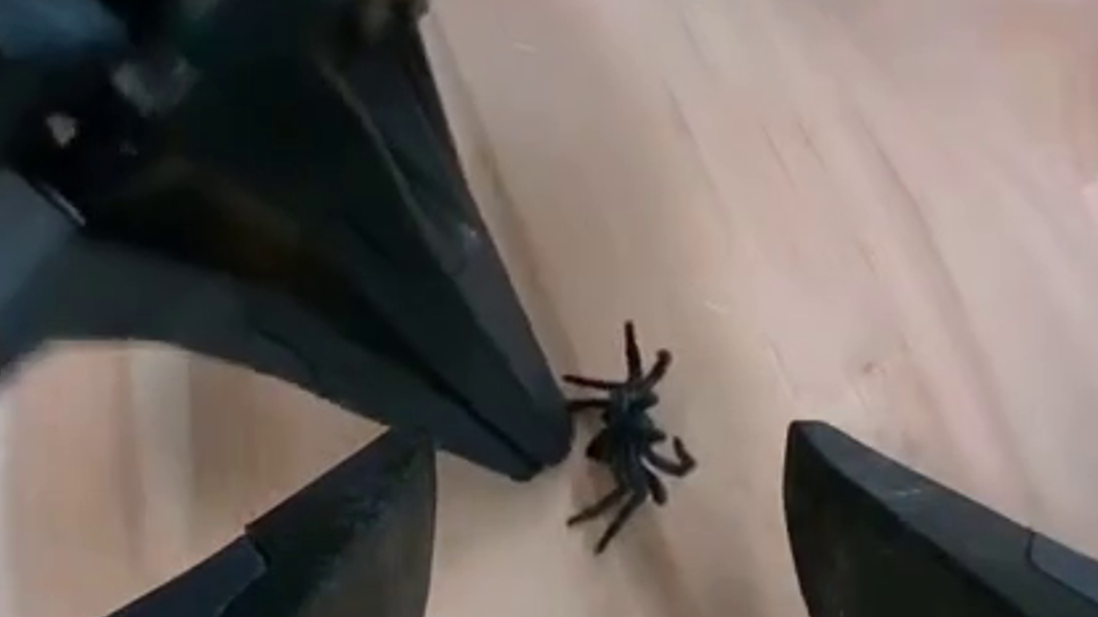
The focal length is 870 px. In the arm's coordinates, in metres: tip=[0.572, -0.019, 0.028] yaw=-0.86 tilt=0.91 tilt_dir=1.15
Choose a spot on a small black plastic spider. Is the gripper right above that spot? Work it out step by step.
Small black plastic spider: at (626, 440)
Going straight down, the gripper lands at: (693, 504)
Gap right in the picture ≈ -0.010 m
Gap up in the picture ≈ 0.011 m
Picture right, in the arm's axes = (cos(yaw), sin(yaw)) = (cos(-0.86), sin(-0.86)) = (0.652, -0.758)
Picture up, in the arm's axes = (-sin(yaw), cos(yaw)) = (0.758, 0.652)
Move = gap right × picture right + gap up × picture up = -0.010 × (0.652, -0.758) + 0.011 × (0.758, 0.652) = (0.002, 0.015) m
New position = tip + move = (0.572, -0.019) + (0.002, 0.015) = (0.574, -0.004) m
Distance to move = √(0.002² + 0.015²) = 0.015 m
Lined up (within 0.02 m)? 0.015 < 0.02, so yes
